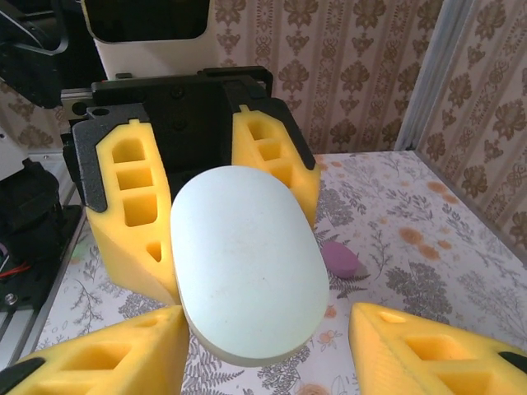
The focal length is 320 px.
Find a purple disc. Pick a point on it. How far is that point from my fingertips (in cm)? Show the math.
Where the fingertips would meet: pixel (269, 319), depth ≈ 9.3 cm
Purple disc: pixel (341, 261), depth ≈ 46.8 cm
Ahead = object depth − fingertip depth = 46.8 − 9.3 = 37.5 cm
Right of the fingertips ≈ 10.9 cm
Down from the fingertips ≈ 5.8 cm
Total distance = √(ahead² + right² + down²) = √(37.5² + 10.9² + 5.8²) = 39.5 cm
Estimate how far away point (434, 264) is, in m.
0.50
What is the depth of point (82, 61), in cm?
20.2
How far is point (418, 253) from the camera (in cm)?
51.9
